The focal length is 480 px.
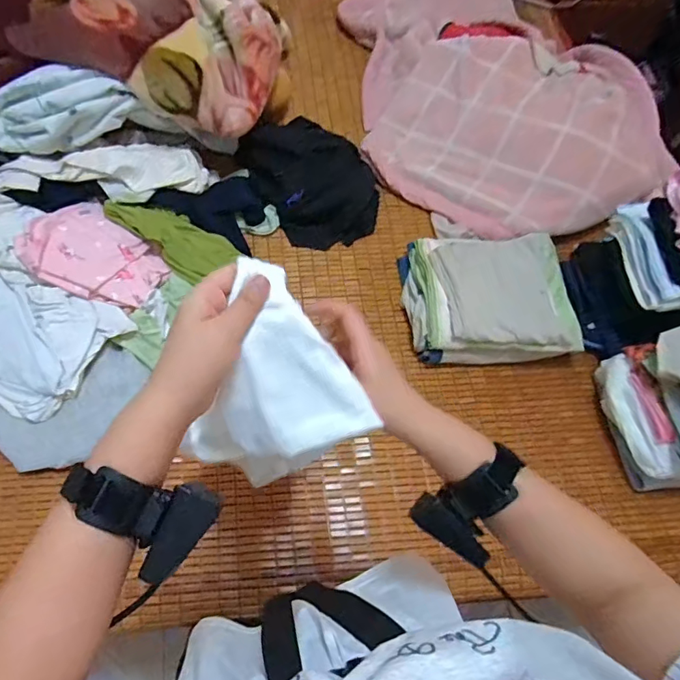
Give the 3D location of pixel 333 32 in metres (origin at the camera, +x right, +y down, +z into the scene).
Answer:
(-0.032, -0.906, 1.562)

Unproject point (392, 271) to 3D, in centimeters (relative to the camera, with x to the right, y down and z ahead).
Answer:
(11.1, -14.7, 113.8)

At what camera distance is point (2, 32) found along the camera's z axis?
0.939 meters

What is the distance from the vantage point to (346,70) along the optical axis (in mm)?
1495

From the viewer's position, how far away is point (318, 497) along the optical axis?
0.851 metres

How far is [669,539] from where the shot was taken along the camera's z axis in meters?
1.011

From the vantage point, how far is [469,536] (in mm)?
405

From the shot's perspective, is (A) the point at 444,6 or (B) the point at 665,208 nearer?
(B) the point at 665,208

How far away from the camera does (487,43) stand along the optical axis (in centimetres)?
130.2

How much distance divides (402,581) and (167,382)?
0.356 m

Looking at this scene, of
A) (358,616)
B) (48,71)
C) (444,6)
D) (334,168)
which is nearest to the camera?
(358,616)

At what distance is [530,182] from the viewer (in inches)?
47.71

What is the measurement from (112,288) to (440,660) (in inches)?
33.69

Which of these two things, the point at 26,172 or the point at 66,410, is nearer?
the point at 66,410

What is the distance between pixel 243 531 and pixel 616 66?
1556mm

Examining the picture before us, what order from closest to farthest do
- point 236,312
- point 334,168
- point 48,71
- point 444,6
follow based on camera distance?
1. point 236,312
2. point 48,71
3. point 334,168
4. point 444,6

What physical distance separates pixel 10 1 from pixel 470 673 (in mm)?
1262

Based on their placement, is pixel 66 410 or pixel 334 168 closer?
pixel 66 410

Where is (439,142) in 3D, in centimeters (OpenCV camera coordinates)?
(23.7, -48.3, 131.1)

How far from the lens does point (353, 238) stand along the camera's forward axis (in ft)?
3.765

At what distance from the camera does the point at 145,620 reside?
2.293 feet

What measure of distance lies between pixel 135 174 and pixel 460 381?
31.57 inches

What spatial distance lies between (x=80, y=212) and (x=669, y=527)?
4.438 feet
